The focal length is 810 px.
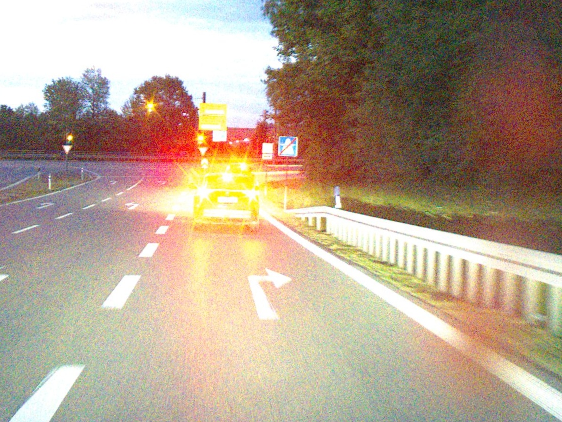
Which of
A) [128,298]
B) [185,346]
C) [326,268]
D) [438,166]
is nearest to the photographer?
[185,346]

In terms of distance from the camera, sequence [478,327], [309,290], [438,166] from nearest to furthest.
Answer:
[478,327] → [309,290] → [438,166]

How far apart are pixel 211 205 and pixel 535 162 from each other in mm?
9367

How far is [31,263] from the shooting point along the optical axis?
46.5ft

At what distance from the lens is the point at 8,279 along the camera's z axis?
12019 millimetres

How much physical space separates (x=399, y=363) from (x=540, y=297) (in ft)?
14.6

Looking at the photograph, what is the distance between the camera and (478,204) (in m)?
16.6

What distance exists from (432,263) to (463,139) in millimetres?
7635

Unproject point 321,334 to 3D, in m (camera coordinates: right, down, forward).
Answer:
(0.40, 1.18, 8.13)

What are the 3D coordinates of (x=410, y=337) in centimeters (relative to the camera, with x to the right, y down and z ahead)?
(127, 117, 797)

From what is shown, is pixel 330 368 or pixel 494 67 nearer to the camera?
pixel 330 368

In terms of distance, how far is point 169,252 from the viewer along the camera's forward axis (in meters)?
16.4

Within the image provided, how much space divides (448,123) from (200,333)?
1398 centimetres

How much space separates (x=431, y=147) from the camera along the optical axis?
76.3 feet

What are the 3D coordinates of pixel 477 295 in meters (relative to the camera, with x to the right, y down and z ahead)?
(2.69, 1.09, 11.14)

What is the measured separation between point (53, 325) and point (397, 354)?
3597 mm

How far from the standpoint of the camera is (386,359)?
7.02 metres

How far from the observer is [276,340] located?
7714 mm

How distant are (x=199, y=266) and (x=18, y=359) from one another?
24.1 ft

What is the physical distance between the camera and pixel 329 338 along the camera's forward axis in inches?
311

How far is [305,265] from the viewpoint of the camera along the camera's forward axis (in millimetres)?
14589

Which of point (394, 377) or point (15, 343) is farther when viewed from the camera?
point (15, 343)

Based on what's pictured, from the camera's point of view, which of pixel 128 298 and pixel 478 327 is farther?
pixel 128 298
